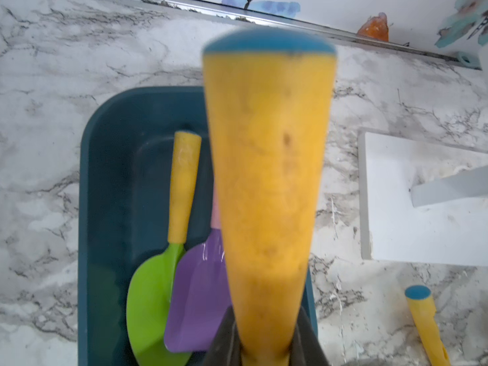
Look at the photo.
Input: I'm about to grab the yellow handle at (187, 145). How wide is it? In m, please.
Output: My estimate is 0.022 metres.
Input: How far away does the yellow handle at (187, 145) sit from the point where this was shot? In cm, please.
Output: Close to 20.9 centimetres.
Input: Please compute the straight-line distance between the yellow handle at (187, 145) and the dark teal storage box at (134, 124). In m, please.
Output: I'd say 0.052 metres.
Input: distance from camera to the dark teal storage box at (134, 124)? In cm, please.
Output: It's 20.8 centimetres away.
